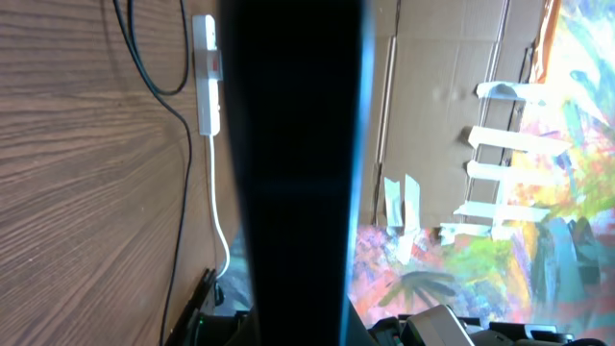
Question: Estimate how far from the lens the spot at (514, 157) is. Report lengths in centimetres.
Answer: 101.0 cm

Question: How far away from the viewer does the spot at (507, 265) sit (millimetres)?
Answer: 1122 mm

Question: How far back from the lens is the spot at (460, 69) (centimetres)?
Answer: 94.2 cm

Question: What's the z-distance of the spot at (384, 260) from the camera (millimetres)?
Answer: 1105 mm

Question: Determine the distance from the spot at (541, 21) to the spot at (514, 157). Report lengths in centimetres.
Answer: 40.7 cm

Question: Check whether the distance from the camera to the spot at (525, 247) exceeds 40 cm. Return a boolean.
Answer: true

